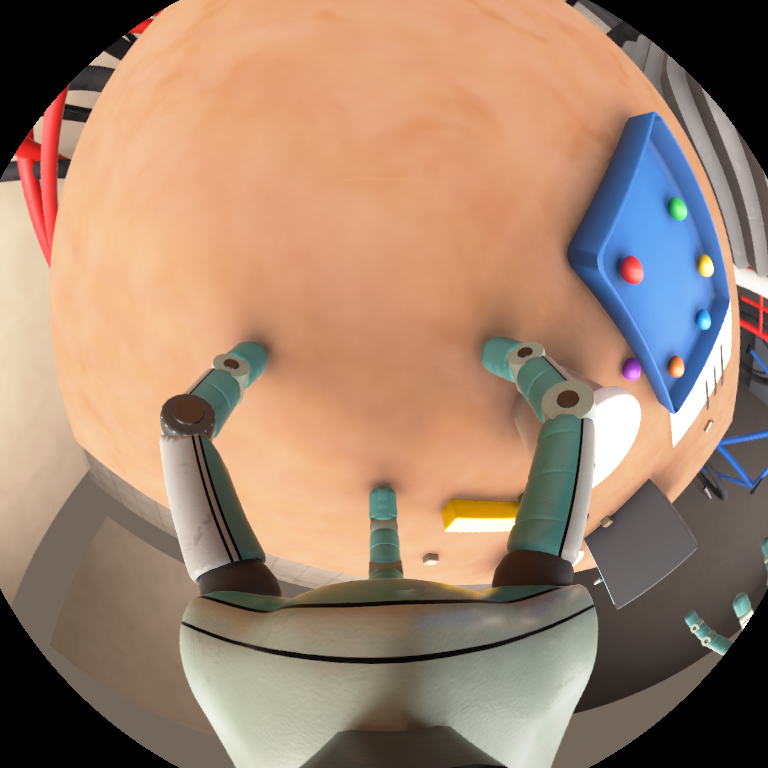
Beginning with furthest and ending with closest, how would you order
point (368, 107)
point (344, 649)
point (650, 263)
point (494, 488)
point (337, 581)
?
point (337, 581) → point (494, 488) → point (650, 263) → point (368, 107) → point (344, 649)

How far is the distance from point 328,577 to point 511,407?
2.710 m

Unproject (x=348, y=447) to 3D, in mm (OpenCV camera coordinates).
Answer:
(-21, 38, 151)

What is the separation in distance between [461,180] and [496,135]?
3.3 centimetres

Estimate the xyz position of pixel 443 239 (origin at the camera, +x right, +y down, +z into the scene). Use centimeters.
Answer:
(2.6, -6.2, 9.9)

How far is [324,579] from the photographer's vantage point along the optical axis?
205.4 cm

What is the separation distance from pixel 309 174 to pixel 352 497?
193 millimetres

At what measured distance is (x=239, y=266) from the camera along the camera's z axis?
0.099 metres

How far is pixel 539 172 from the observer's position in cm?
8.0

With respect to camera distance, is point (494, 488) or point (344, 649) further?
point (494, 488)

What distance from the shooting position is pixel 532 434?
0.114 meters

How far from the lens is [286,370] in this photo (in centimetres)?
12.6

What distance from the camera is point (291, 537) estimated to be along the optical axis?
0.677 ft

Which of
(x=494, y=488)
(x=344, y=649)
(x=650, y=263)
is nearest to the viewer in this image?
(x=344, y=649)

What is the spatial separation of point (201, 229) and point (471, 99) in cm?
14.0

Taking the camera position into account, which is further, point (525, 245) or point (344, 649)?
point (525, 245)

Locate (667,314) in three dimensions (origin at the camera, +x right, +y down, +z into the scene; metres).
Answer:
(0.214, -0.053, 0.109)

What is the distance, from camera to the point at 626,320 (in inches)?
3.70

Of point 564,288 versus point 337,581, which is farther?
point 337,581

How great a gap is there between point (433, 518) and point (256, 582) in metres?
0.184

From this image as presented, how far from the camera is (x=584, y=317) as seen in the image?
116 millimetres

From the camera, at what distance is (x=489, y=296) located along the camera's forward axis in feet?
0.366

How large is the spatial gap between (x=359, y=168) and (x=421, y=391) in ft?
0.363
